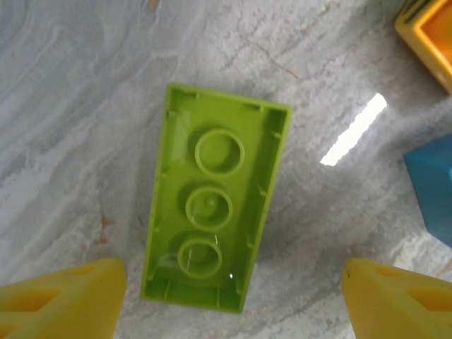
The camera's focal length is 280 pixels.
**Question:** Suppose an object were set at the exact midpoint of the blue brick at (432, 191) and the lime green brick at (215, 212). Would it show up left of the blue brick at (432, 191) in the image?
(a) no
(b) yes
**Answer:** b

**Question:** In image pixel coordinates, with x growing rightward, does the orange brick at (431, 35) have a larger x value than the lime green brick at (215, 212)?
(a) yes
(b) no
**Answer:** a

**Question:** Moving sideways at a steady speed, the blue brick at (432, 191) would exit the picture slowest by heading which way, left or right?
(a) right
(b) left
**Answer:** b

